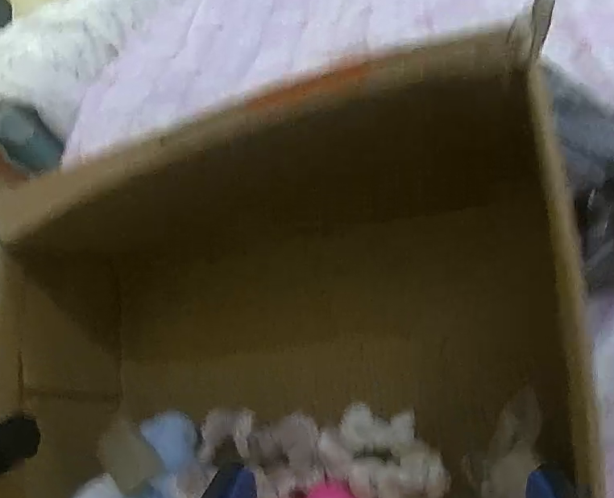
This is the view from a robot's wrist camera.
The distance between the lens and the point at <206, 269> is 0.294 metres.
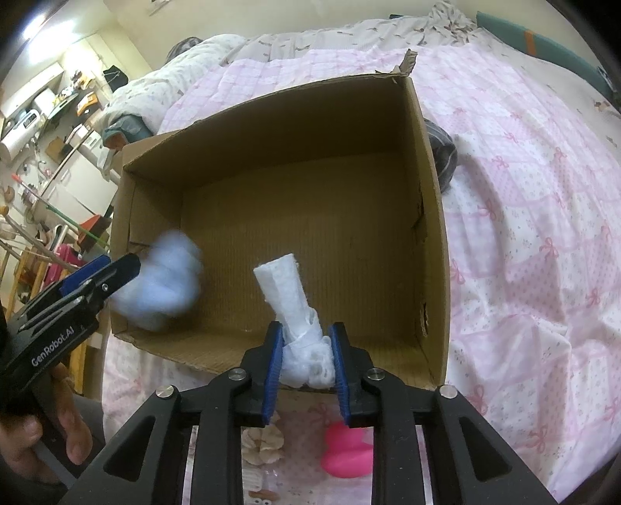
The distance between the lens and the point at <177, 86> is 0.474 metres.
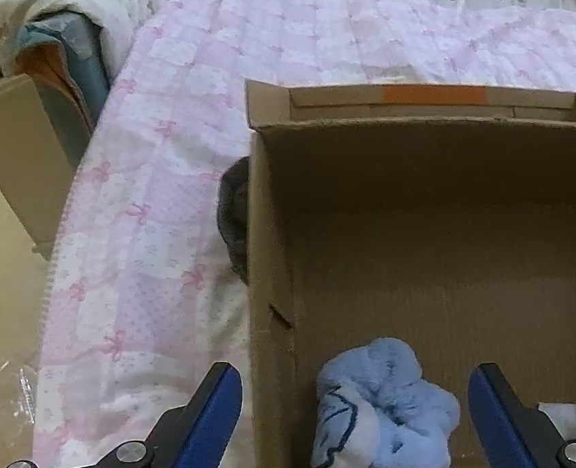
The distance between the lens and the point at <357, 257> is 0.276 metres.
